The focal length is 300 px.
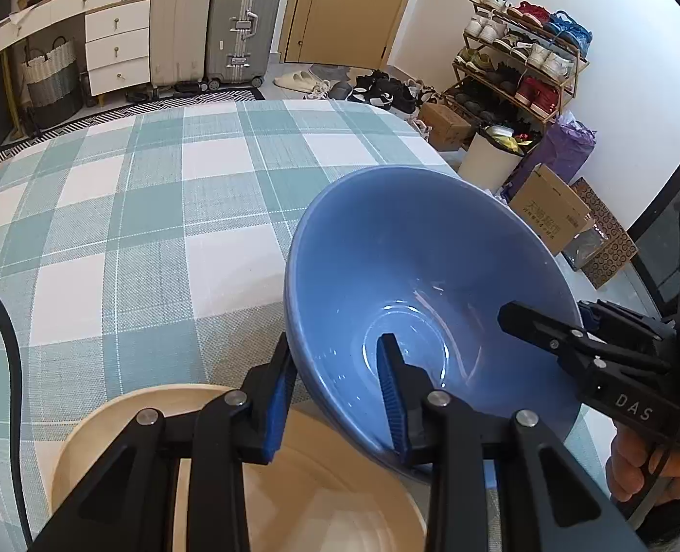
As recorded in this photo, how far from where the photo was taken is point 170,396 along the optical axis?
116 mm

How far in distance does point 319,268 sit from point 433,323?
100 millimetres

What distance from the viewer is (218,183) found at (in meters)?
0.262

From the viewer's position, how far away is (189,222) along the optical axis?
0.228 metres

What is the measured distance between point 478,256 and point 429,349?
0.073 meters

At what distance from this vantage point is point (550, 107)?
995mm

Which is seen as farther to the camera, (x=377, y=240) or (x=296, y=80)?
(x=296, y=80)

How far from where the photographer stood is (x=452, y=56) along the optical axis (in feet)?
5.060

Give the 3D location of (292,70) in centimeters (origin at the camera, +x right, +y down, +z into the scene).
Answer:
(-32.2, -139.0, 165.8)

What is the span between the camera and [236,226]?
23.7 centimetres

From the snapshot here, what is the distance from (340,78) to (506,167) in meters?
1.323

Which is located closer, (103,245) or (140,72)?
(103,245)

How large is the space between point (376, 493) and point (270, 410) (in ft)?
0.320

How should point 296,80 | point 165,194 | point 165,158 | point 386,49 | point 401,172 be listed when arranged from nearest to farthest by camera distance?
point 401,172, point 165,194, point 165,158, point 296,80, point 386,49

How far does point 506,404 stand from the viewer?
0.150 metres

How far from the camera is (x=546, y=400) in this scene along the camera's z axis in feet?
0.425

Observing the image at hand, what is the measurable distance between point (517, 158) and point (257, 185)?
119.8cm

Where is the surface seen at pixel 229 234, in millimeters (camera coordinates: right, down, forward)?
(-90, -33, 231)

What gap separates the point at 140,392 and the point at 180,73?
164.5 centimetres

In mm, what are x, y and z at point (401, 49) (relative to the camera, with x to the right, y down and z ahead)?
(519, -1878, 1928)

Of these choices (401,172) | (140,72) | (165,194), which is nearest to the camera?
(401,172)

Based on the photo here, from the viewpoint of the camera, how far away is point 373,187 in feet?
0.527

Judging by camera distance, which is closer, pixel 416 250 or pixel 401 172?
pixel 401 172
